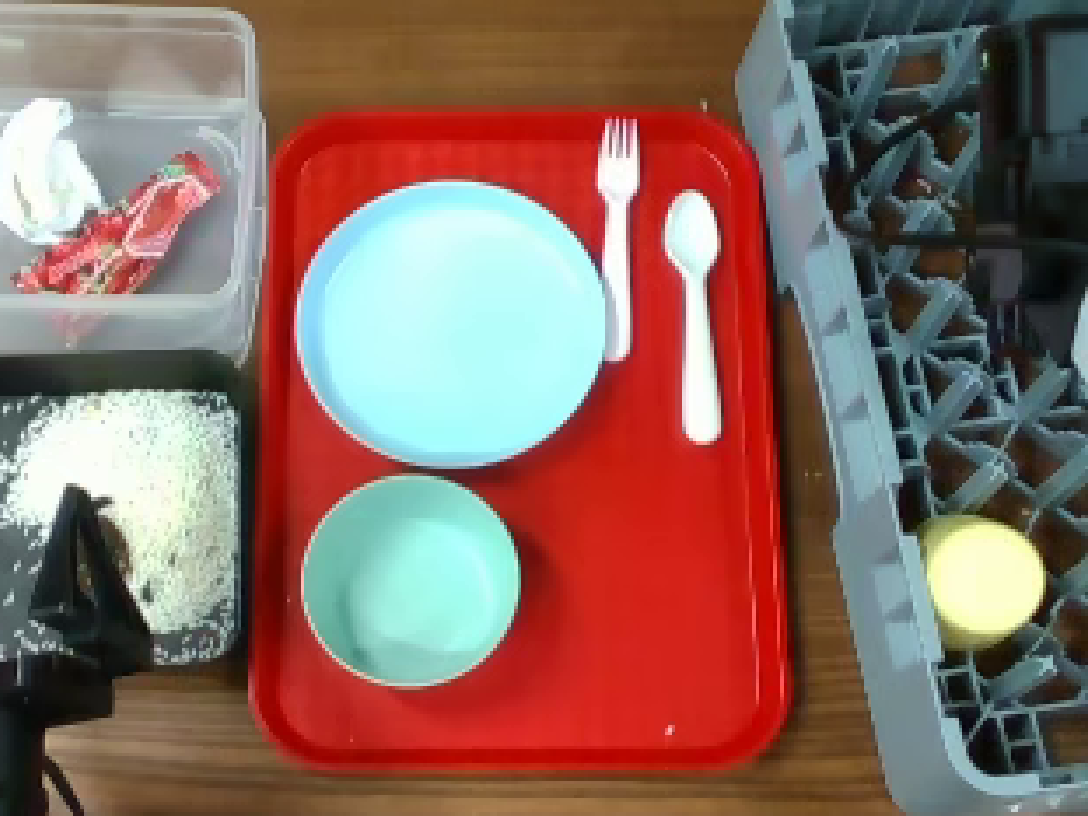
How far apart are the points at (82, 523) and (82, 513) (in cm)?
0.6
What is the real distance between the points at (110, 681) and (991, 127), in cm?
46.0
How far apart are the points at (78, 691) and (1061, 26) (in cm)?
49.8
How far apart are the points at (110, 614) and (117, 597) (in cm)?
1.2
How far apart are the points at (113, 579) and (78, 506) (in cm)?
3.7
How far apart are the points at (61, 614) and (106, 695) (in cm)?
5.9
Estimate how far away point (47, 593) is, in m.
0.682
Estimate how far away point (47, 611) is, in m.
0.676
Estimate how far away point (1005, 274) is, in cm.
63.1
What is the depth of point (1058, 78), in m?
0.651
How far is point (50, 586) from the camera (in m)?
0.685
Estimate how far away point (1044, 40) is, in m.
0.651
